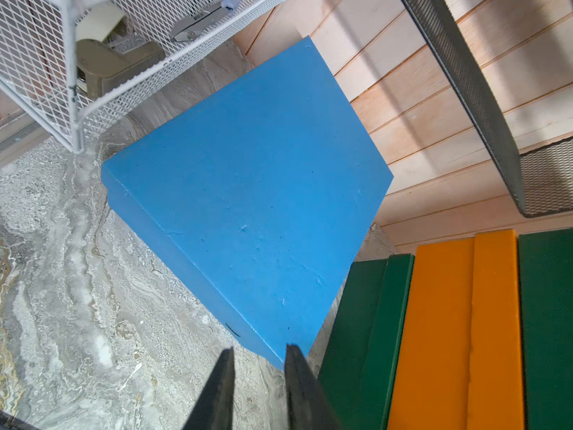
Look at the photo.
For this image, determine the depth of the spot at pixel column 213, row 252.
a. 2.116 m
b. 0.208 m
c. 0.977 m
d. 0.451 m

b

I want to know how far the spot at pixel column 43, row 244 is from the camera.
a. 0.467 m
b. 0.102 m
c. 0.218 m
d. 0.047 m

c

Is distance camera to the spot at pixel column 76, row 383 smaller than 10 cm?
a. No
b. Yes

a

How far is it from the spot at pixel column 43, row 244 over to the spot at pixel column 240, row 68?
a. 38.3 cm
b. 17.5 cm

a

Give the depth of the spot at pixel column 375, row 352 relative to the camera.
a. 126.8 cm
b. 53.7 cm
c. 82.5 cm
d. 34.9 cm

d

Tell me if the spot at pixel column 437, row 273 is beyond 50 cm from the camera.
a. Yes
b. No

b

